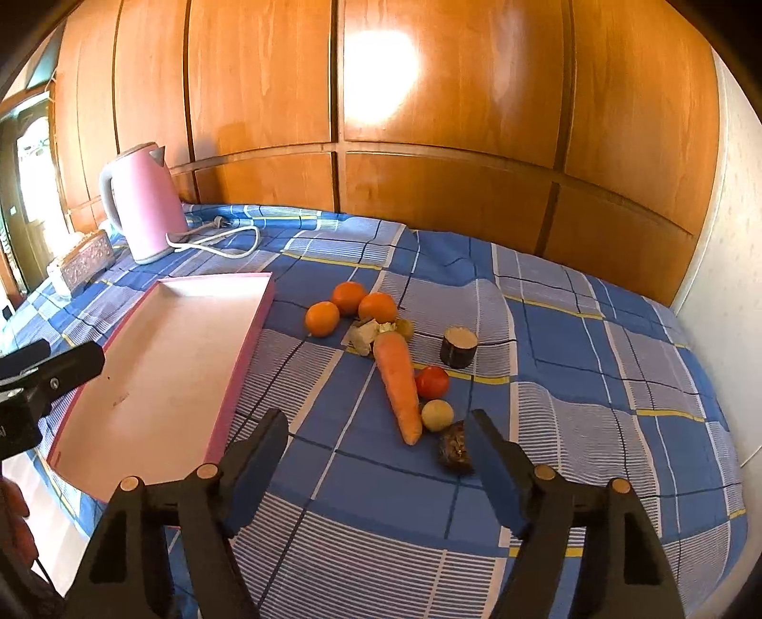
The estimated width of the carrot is 0.9 in.
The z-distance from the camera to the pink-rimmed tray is 8.2 in.
